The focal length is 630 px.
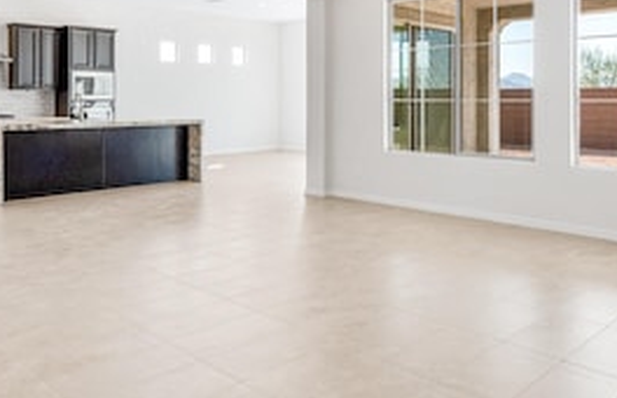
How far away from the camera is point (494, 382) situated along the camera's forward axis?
2833 mm

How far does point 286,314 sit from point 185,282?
93cm

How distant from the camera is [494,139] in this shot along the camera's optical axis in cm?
629

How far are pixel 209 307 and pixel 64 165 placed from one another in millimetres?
4827

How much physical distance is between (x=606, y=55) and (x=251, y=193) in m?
4.47

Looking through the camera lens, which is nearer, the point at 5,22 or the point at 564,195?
the point at 564,195

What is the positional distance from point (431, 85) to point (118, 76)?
6970mm

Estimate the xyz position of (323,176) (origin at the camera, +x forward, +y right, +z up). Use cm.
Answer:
(774, 19, 31)

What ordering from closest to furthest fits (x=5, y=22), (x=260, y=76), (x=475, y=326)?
(x=475, y=326)
(x=5, y=22)
(x=260, y=76)

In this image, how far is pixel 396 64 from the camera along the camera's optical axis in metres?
6.99

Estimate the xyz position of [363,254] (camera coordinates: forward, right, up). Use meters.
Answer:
(4.99, 0.43, -0.39)

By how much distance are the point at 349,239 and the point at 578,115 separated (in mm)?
2317

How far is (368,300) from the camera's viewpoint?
3.90m

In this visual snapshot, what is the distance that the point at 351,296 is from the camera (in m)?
3.98

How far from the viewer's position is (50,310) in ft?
12.2

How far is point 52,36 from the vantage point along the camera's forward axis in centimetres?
1054

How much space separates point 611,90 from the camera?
5.38 meters

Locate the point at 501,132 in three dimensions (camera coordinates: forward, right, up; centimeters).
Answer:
(622, 192, 69)

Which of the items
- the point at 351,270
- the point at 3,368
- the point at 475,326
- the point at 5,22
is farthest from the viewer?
the point at 5,22

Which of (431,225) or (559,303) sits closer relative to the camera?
(559,303)

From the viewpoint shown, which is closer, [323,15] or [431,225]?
[431,225]

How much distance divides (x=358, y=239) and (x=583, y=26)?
2736mm

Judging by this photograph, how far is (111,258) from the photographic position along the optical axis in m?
4.85
